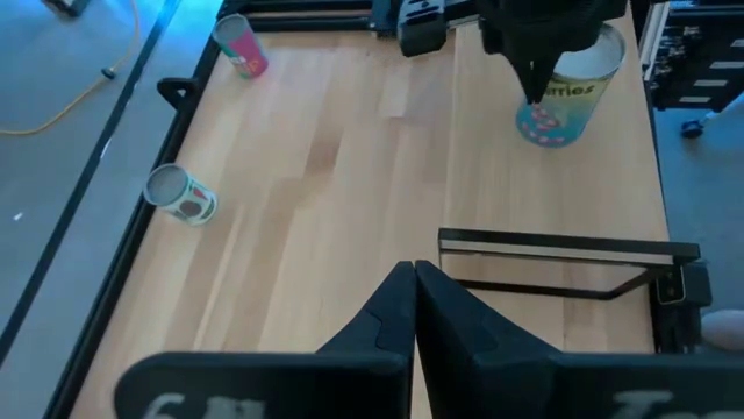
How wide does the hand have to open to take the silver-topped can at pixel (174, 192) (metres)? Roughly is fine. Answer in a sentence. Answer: Width-wise, the silver-topped can at pixel (174, 192) comes in at 0.06 metres.
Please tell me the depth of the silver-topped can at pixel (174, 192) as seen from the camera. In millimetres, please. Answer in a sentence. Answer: The distance from the camera to the silver-topped can at pixel (174, 192) is 525 millimetres.
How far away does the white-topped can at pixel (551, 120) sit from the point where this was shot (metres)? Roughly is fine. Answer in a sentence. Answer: The camera is separated from the white-topped can at pixel (551, 120) by 0.34 metres.
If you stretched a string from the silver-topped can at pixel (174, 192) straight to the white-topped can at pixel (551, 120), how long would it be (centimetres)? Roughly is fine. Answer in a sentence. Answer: The distance from the silver-topped can at pixel (174, 192) to the white-topped can at pixel (551, 120) is 48 centimetres.
